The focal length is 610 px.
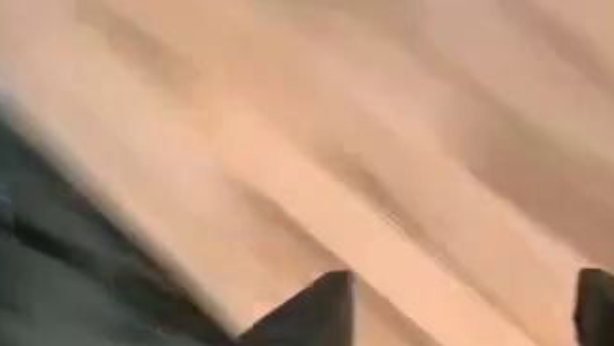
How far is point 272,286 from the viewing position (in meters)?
0.41

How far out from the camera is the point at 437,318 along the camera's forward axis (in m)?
0.33

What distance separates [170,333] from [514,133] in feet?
0.84

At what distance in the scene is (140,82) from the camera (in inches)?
18.34

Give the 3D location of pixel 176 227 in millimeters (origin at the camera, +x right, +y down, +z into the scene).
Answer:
(-89, 39, 454)

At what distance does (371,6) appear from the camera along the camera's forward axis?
1.135 ft

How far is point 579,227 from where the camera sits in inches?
11.14

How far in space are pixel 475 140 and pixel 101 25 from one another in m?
0.31

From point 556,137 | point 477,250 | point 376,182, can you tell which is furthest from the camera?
point 376,182

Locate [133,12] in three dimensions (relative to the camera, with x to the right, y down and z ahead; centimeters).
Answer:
(-12.0, -11.4, 46.6)

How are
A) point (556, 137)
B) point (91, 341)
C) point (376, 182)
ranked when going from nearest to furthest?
point (556, 137)
point (376, 182)
point (91, 341)

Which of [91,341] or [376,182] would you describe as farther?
[91,341]

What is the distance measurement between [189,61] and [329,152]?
0.13 m

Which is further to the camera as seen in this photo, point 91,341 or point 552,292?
point 91,341

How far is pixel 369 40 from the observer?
13.71 inches

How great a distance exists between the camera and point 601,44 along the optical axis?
27.1 centimetres

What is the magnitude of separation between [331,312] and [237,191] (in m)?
0.33

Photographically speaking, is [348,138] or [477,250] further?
[348,138]

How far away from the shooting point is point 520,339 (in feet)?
1.00

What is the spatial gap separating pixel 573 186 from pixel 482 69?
0.08 meters

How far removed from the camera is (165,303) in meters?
0.43

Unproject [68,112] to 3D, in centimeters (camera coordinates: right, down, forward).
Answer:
(-18.1, -4.7, 51.9)

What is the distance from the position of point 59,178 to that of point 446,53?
1.151 feet
